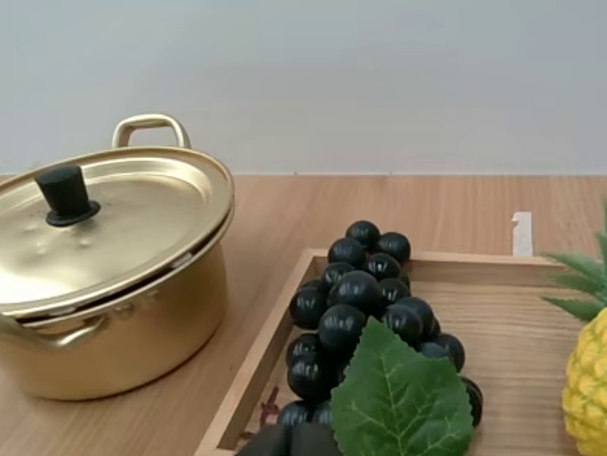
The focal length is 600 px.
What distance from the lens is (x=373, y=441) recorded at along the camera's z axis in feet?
0.686

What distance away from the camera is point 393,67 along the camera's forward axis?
450 millimetres

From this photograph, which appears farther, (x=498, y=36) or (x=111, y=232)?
(x=498, y=36)

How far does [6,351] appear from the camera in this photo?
0.943 feet

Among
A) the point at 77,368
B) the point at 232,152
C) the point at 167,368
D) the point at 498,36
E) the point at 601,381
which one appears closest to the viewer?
the point at 601,381

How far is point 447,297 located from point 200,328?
13.7 cm

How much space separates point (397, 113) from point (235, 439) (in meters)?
0.293

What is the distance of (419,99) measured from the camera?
1.497 feet

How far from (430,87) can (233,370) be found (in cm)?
25.8

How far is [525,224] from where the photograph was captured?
396mm

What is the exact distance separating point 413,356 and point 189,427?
0.425ft

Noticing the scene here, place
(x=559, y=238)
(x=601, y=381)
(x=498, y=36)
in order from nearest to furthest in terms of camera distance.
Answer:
(x=601, y=381)
(x=559, y=238)
(x=498, y=36)

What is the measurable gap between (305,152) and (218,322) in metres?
0.207

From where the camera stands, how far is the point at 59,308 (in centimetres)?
26.6

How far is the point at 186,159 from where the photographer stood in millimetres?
376

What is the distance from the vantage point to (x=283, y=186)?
506mm

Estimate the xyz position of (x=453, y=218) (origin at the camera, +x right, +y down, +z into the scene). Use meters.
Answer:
(0.106, -0.007, 0.419)

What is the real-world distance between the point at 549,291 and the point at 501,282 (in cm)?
2.7

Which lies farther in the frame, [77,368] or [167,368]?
[167,368]

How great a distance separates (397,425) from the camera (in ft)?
0.702

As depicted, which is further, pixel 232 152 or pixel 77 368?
pixel 232 152

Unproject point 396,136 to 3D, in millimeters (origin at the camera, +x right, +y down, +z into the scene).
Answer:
(74, -71, 477)

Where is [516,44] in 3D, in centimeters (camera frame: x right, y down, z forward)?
(14.8, -12.7, 41.4)
